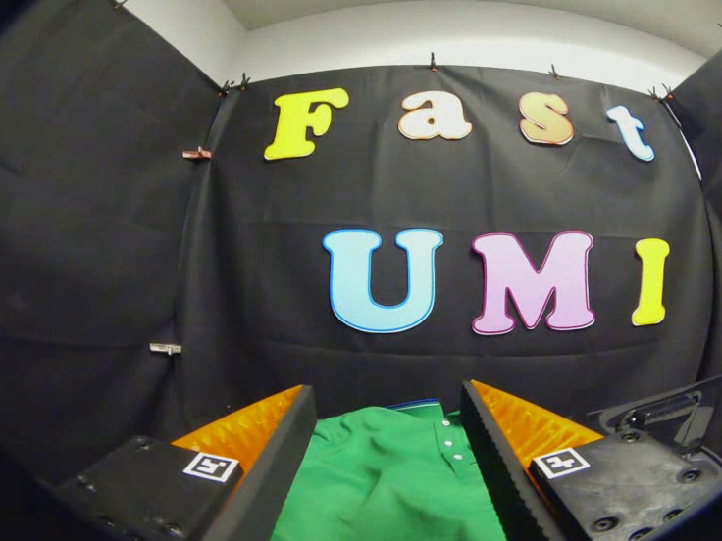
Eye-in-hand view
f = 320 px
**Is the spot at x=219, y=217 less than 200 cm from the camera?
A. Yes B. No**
A

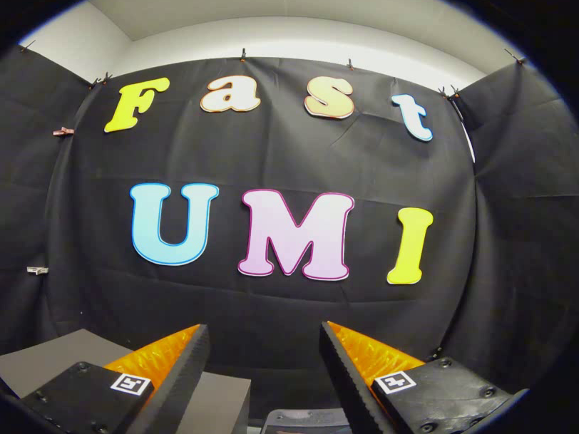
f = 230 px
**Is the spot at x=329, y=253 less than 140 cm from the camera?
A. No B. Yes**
B

